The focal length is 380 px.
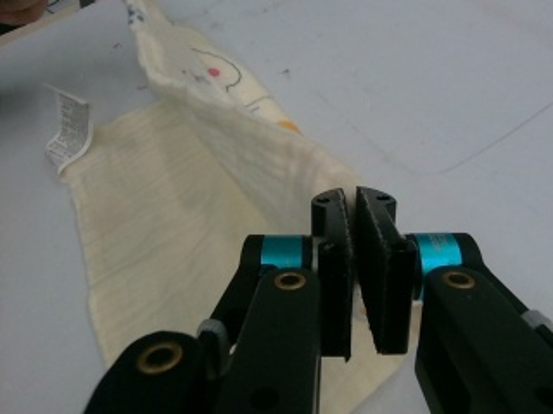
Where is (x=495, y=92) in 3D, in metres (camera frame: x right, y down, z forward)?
(0.157, -0.083, 0.256)

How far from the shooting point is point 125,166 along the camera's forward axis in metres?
0.298

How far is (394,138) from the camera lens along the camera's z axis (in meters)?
0.252

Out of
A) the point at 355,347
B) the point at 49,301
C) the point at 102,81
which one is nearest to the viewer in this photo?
the point at 355,347

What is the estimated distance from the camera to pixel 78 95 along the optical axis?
1.233ft

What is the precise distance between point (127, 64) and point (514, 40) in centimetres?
35.6

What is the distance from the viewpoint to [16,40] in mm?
482

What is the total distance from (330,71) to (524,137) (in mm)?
157

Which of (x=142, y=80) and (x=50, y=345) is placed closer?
(x=50, y=345)

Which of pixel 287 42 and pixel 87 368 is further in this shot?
pixel 287 42

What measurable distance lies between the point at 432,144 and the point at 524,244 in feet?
0.283

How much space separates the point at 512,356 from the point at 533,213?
0.612 ft

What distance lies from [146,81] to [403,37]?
238mm

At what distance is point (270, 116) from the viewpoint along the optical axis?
28.8 cm

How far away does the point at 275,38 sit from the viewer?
1.179ft

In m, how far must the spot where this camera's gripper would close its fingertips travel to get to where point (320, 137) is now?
0.168

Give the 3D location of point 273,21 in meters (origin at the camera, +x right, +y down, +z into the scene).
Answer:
(-0.002, -0.187, 0.378)

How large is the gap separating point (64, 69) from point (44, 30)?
0.118m

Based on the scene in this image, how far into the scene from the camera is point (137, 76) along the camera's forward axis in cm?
37.2

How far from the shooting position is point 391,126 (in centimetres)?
25.9

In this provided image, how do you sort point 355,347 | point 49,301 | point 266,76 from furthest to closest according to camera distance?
1. point 266,76
2. point 49,301
3. point 355,347

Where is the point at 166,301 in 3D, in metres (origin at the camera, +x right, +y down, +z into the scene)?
(-0.062, 0.054, 0.220)

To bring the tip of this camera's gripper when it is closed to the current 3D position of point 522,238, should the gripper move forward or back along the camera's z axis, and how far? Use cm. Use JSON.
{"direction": "forward", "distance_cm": 7.9}

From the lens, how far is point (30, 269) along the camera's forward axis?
260 mm

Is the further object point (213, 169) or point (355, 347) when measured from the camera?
point (213, 169)

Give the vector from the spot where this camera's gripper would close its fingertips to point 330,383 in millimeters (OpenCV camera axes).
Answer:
(6, 76, 62)

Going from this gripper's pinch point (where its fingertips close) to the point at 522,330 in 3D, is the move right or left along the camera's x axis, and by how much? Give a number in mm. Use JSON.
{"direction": "right", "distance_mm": 17}
